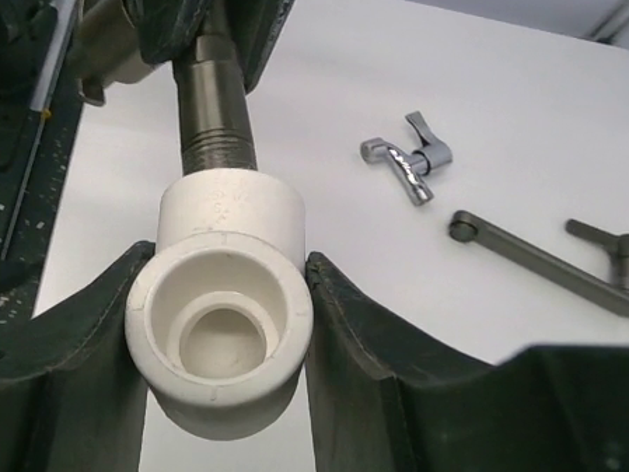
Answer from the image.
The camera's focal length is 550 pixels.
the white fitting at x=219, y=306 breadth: 3.4 centimetres
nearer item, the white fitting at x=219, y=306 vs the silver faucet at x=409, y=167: the white fitting
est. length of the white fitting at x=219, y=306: 5.6 centimetres
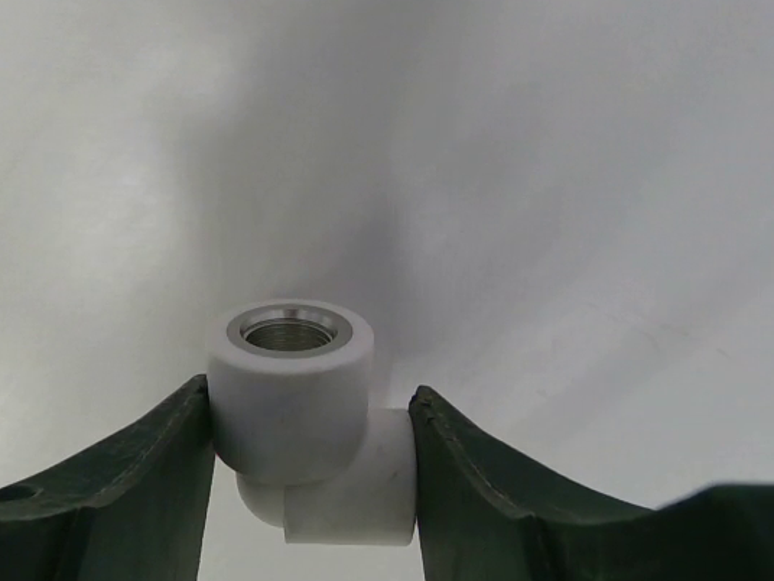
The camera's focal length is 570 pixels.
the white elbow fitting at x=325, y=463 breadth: 4.4 centimetres
